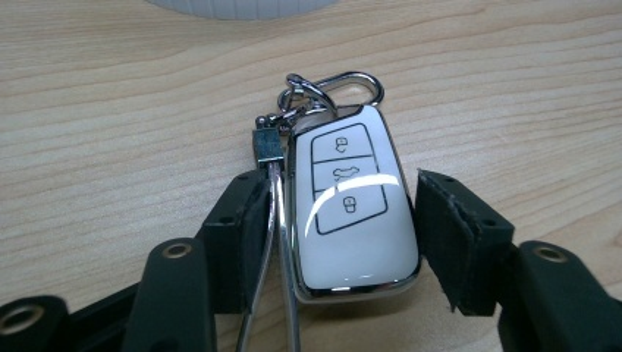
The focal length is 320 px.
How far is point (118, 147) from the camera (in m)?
0.119
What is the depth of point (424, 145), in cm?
13.0
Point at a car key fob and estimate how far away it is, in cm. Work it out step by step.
Pixel: (355, 251)
Endpoints: (290, 209), (408, 198)
Span in pixels = √((408 − 290)² + (209 − 198)²) = 119 px
Physical span ≈ 3.3 cm
Distance from the camera = focal length × physical span / span in pixels = 320 × 3.3 / 119 = 8.9 cm
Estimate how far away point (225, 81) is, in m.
0.136
